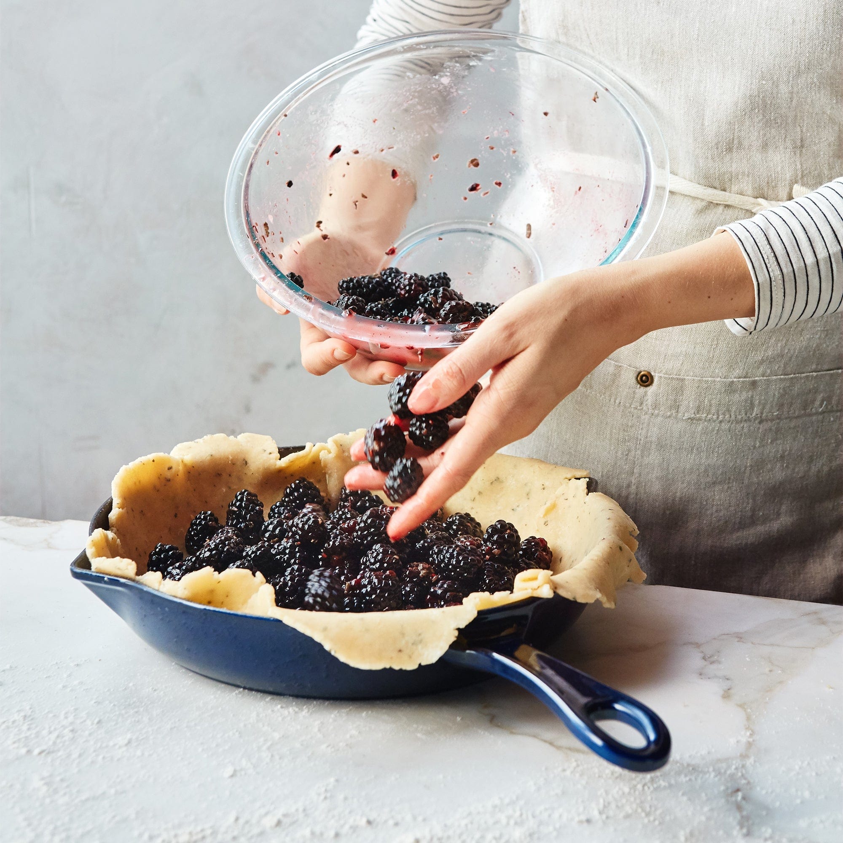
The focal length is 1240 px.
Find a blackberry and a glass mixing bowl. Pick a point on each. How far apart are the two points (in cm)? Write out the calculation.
Blackberry: pixel (374, 592), depth ≈ 61.3 cm
Glass mixing bowl: pixel (457, 171), depth ≈ 71.1 cm
Difference across the image ≈ 23.1 cm
Depth difference = 71.1 - 61.3 = 9.8 cm
Total distance = √(difference across the image² + depth difference²) = √(23.1² + 9.8²) = 25.1 cm
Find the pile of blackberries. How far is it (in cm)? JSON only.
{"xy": [352, 552], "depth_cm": 67.4}
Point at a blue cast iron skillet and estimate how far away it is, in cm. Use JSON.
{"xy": [335, 679], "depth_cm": 57.8}
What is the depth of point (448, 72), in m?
0.691
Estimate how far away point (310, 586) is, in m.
0.612
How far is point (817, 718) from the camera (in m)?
0.586
